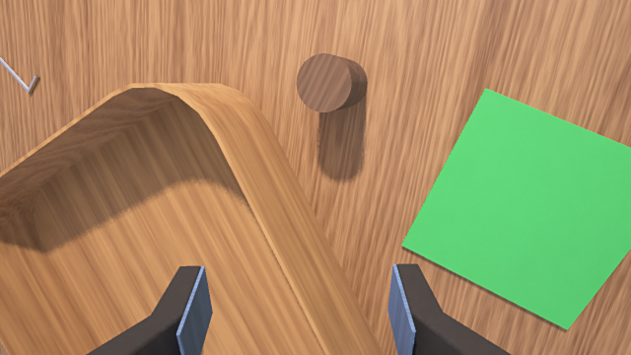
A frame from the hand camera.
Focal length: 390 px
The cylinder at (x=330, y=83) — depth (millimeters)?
Around 179 mm.
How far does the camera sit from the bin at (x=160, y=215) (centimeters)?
Depth: 27.5 cm.
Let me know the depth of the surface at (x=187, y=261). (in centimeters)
It's roughly 27.6 cm from the lens.
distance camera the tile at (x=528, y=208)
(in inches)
The tile at (x=528, y=208) sits about 7.8 in away.
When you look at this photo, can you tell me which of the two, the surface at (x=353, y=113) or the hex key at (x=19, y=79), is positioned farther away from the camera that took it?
The more distant is the hex key at (x=19, y=79).
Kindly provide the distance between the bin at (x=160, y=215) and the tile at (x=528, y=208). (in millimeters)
About 232 mm.
